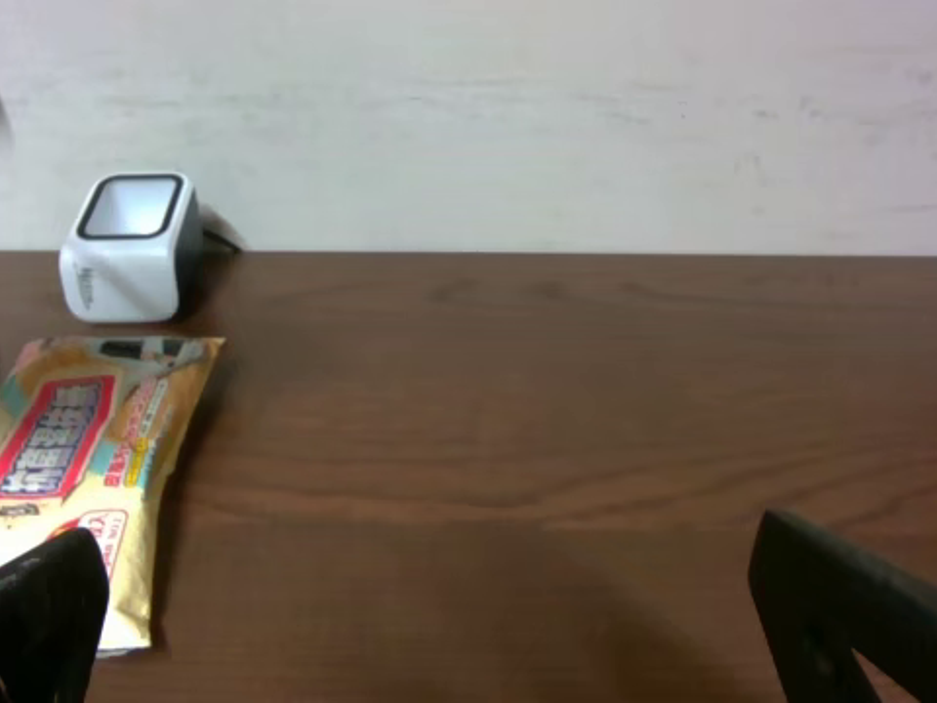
Prompt: Which way is the packet at (53, 469), left or right of the gripper jaws?
(a) right
(b) left
Response: b

Prompt: Which way is the scanner at (131, 243), left or right of the gripper jaws?
(a) left
(b) right
Response: a

Prompt: Forward distance along the tool axis, fingertips to the scanner at (131, 243)?
(a) 38.7 centimetres
(b) 19.4 centimetres
(c) 77.1 centimetres
Response: a

Prompt: Looking down the gripper's axis, how far ahead of the tips is the packet at (53, 469)?
(a) 78.2 centimetres
(b) 17.7 centimetres
(c) 47.7 centimetres
(d) 29.1 centimetres
Response: b

